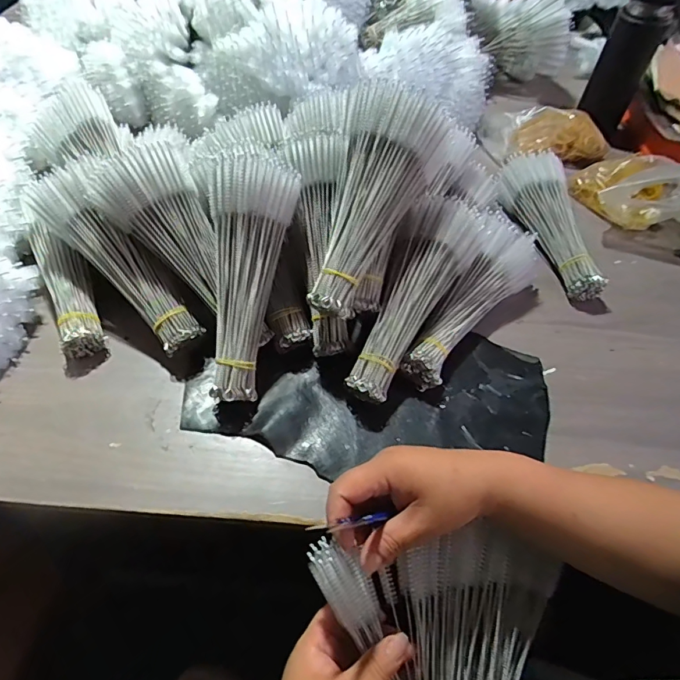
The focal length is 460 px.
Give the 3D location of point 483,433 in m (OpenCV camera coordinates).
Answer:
(0.145, 0.094, 0.472)

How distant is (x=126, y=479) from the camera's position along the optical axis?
1.403 feet

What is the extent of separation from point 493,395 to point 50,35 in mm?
929

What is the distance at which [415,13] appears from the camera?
77.3 centimetres

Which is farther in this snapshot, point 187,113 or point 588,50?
point 588,50

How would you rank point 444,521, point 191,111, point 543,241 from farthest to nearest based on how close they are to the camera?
1. point 191,111
2. point 543,241
3. point 444,521

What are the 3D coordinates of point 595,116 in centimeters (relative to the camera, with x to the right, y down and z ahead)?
(44.4, -38.8, 80.5)

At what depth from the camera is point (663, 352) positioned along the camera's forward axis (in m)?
0.539

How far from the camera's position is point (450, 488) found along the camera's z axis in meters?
0.329

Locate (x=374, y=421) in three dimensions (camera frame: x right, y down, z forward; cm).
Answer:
(3.5, 8.3, 47.6)

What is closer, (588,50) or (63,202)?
(63,202)

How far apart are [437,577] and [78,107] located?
646mm

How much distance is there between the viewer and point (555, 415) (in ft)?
1.590

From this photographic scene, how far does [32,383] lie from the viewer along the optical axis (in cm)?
48.7

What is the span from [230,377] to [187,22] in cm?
65.0

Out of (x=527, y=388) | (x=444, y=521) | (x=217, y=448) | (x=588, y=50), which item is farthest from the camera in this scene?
(x=588, y=50)

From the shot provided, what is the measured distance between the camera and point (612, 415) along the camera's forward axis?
1.622 ft

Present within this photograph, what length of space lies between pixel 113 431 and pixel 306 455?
19.2cm

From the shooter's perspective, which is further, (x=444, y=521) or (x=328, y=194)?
(x=328, y=194)

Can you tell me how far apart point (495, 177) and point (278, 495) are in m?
0.535

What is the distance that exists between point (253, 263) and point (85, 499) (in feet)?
0.859

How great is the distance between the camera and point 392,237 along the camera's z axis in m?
0.499

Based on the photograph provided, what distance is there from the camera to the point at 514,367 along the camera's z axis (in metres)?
0.521
